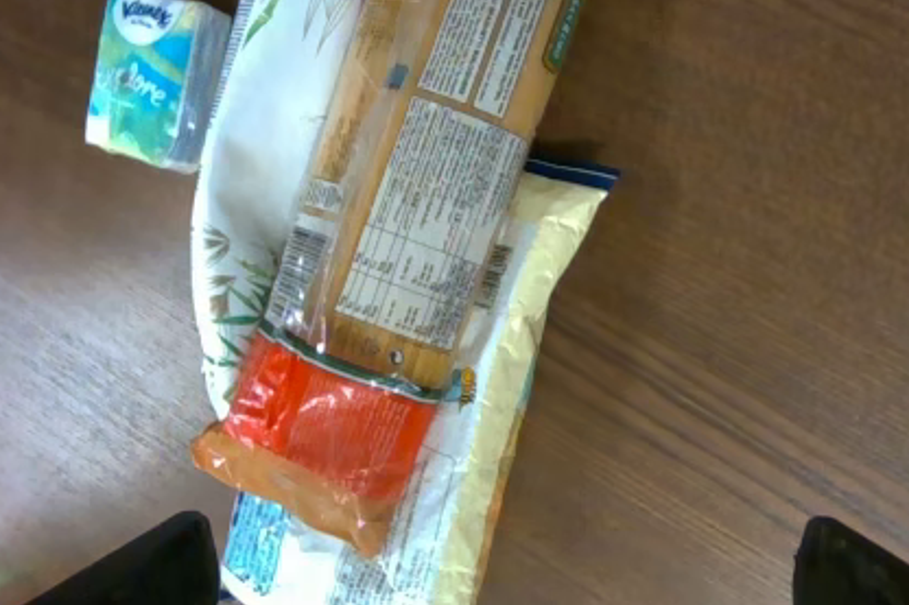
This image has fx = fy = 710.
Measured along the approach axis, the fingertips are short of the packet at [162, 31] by 26 cm.
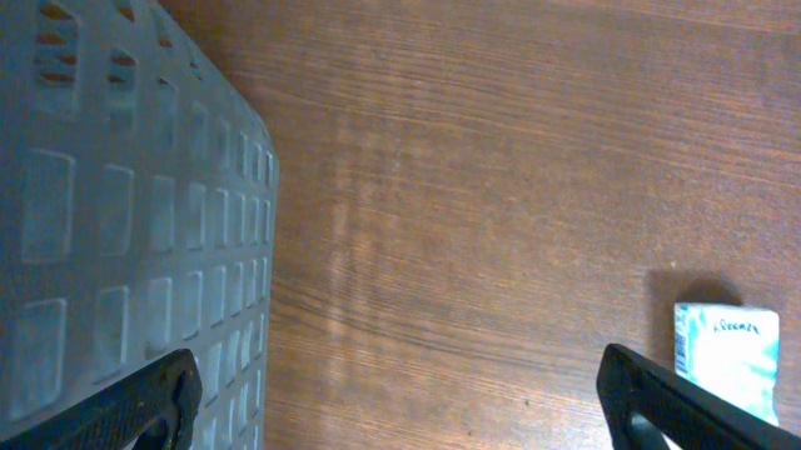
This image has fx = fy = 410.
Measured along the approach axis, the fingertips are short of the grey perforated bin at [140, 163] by 6 cm.
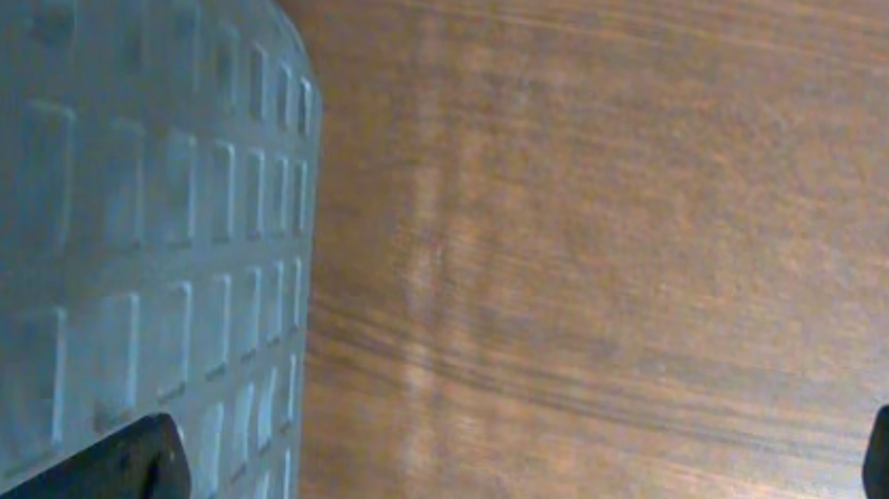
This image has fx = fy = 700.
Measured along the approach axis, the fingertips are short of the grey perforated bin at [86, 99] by 6 cm.
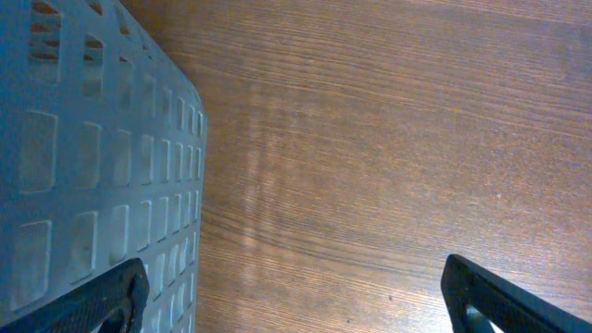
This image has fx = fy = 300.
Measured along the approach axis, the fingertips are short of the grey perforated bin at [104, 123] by 5 cm.
